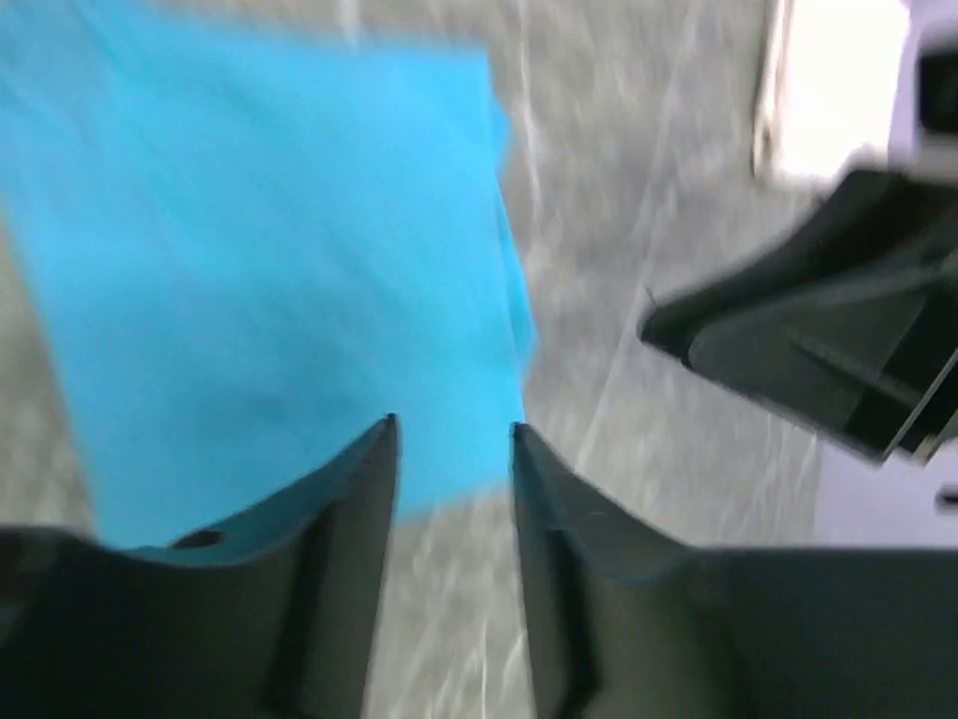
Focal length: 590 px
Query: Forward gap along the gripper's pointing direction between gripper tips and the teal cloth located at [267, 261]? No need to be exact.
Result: 11 centimetres
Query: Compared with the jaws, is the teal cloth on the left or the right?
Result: left
